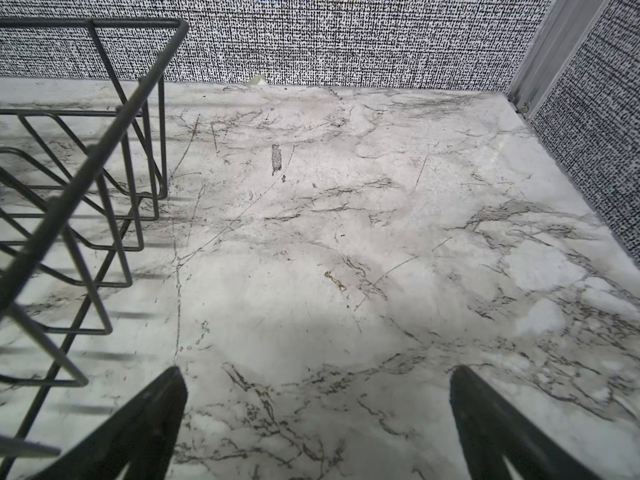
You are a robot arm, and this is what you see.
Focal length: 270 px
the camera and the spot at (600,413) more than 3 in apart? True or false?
True.

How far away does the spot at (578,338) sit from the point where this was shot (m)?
0.177 m.

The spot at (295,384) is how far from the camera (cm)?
15.6 cm.

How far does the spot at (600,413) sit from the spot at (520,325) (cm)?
5.1 cm.

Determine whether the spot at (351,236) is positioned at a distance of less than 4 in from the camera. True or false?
False.

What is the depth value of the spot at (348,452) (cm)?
14.0 cm.

